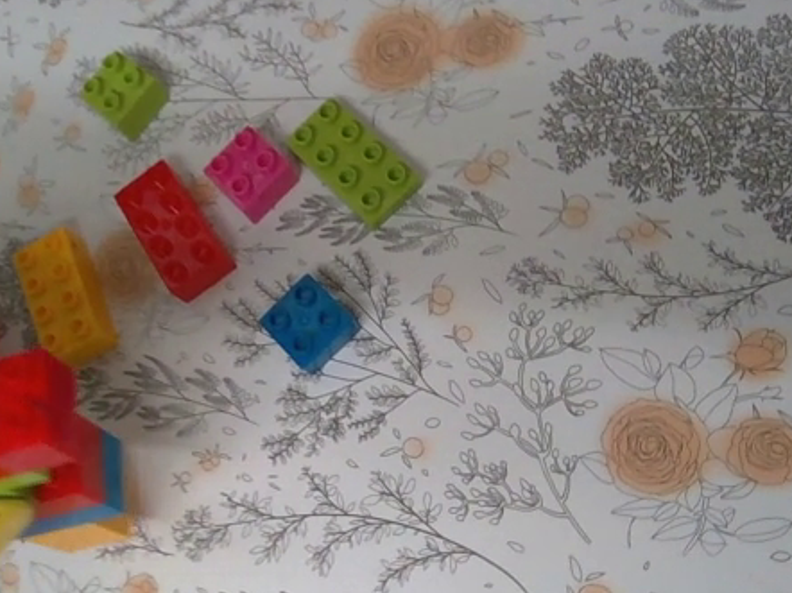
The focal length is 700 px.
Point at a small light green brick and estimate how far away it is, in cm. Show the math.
Position in the image: (124, 92)
Edges: (96, 70), (155, 118)
Apparent span = √((155 − 96)² + (118 − 70)²) = 76 px
True span ≈ 3.8 cm
Distance from the camera = focal length × true span ÷ apparent span = 700 × 3.8 ÷ 76 = 35.0 cm
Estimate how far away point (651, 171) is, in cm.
30.1
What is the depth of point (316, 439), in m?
0.319
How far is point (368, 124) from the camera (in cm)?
33.9
